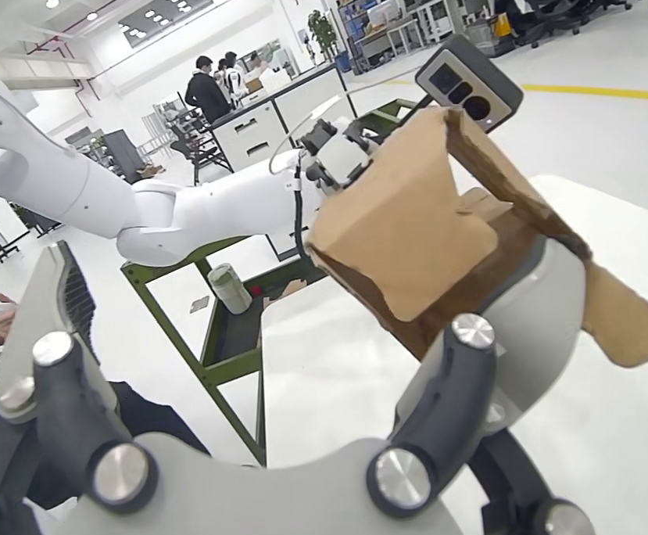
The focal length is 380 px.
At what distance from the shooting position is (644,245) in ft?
1.641

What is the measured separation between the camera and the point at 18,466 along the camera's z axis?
0.069 m

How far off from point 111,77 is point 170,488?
22.195 ft

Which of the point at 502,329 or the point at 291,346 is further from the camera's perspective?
the point at 291,346

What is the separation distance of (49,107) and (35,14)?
153.3cm

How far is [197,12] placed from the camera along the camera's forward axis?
5.418m

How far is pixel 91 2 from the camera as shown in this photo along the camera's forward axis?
5.057m

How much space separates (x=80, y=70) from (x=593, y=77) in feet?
21.167

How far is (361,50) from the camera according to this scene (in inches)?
223.14

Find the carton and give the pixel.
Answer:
(406,219)

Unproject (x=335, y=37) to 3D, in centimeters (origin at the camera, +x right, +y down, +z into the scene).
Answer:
(16.2, -370.5, 577.6)

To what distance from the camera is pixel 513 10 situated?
3778mm

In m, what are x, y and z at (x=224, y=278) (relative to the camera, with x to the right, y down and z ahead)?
(-0.287, 0.036, 1.022)

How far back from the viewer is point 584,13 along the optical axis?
3.627 m

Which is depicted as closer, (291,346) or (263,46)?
(291,346)

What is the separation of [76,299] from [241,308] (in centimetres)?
99.4

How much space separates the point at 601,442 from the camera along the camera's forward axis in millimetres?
360
